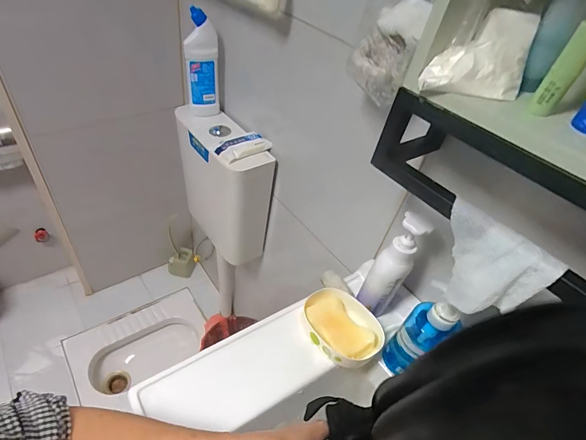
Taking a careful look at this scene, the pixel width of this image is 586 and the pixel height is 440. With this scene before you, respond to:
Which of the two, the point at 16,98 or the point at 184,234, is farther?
the point at 184,234

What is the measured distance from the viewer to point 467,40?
1.307 feet

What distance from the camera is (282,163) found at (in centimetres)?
90.1

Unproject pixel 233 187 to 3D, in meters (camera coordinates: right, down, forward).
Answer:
(-0.175, -0.087, 0.998)

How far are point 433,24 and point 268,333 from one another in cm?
46.3

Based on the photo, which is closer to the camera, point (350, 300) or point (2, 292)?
point (350, 300)

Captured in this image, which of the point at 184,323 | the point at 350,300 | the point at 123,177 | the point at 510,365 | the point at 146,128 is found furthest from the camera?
the point at 184,323

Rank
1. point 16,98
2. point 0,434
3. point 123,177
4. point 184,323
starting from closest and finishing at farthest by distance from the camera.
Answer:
point 0,434 < point 16,98 < point 123,177 < point 184,323

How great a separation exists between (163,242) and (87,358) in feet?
2.000

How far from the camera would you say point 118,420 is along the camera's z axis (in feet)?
1.031

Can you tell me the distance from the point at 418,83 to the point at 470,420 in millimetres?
336

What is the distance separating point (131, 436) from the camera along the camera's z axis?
0.306m

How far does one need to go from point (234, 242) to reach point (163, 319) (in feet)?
2.327

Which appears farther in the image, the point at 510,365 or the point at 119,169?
the point at 119,169

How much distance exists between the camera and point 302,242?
1.487m

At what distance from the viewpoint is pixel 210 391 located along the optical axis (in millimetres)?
495

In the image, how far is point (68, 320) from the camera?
1622 millimetres

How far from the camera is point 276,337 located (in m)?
0.574

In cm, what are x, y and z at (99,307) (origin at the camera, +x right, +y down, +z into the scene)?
(-101.5, 45.8, 168.2)

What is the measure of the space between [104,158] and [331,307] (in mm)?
1148

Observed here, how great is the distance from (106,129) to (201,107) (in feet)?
1.494

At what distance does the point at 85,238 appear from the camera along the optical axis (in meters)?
1.534

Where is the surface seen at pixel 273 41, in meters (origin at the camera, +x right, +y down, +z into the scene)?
(-0.050, -0.392, 0.827)
